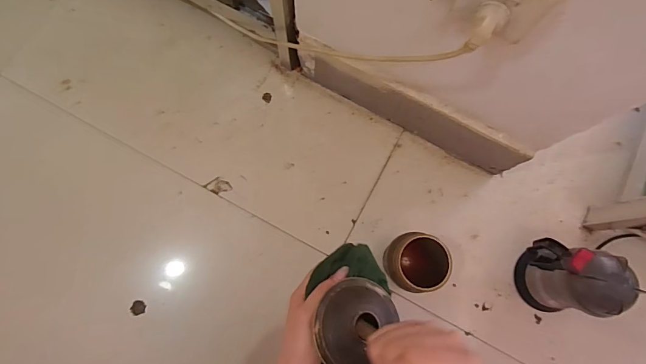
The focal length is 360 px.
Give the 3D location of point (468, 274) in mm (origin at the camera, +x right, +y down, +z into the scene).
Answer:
(283, 180, 710)

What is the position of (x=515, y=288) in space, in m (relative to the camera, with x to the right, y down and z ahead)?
(0.372, 0.206, 0.702)

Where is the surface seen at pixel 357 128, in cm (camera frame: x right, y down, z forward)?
(7.3, -11.1, 75.8)

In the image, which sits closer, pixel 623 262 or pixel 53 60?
pixel 623 262

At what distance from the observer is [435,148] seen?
751 mm

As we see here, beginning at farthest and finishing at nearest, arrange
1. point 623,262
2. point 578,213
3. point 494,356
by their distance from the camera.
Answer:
1. point 578,213
2. point 494,356
3. point 623,262

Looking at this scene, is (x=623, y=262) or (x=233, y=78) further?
(x=233, y=78)

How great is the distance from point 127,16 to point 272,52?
0.33 metres

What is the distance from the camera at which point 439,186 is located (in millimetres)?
742

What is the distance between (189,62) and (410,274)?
2.075ft

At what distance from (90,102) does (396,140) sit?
0.64 m

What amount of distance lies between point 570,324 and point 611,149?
375 mm

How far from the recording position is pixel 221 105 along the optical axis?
764 millimetres

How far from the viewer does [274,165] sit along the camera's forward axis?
0.74 meters

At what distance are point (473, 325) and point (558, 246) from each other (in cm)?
21.1

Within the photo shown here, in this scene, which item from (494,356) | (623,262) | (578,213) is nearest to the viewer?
(623,262)

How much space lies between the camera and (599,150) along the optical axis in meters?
0.76

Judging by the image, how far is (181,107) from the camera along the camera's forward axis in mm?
765

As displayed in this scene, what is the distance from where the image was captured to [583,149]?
0.76m

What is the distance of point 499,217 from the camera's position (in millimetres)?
733

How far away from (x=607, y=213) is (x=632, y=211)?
0.06 metres

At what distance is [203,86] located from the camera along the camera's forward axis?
30.45 inches
